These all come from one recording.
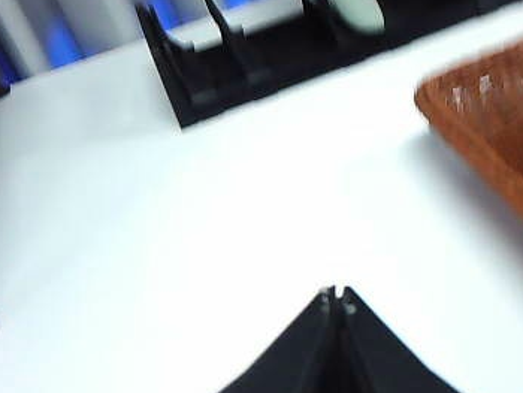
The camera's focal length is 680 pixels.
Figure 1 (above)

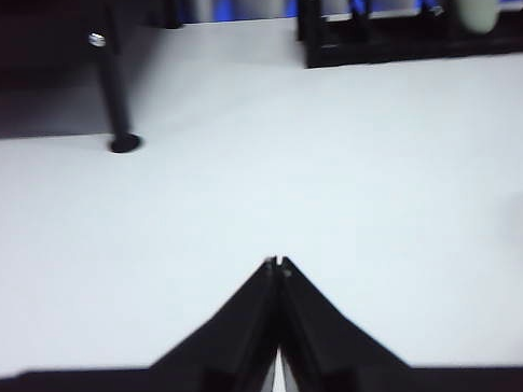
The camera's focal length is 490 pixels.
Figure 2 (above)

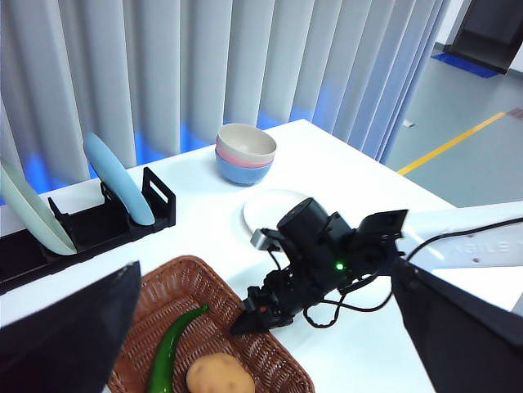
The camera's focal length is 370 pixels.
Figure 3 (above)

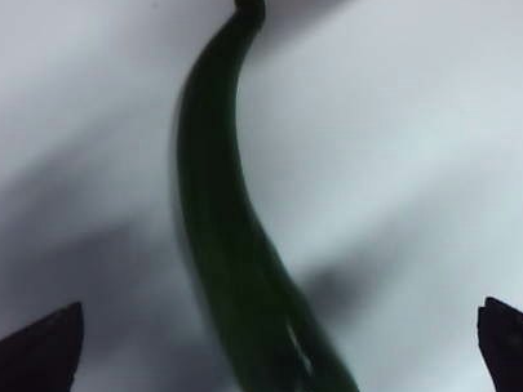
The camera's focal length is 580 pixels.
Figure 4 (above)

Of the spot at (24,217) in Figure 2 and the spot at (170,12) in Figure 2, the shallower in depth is the spot at (24,217) in Figure 2.
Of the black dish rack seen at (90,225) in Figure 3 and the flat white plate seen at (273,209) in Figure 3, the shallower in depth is the black dish rack.
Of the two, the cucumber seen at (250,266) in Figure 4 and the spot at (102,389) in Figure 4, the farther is the spot at (102,389) in Figure 4.
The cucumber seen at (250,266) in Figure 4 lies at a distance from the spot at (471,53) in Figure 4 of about 13.4 cm.
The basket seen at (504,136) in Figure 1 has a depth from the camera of 48.5 cm.
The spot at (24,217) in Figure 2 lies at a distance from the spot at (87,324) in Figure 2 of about 11.9 cm.
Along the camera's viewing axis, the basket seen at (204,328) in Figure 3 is 58.6 cm out.
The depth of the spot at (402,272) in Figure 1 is 42.6 cm.
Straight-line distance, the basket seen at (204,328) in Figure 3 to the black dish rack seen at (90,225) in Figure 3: 30.9 cm.
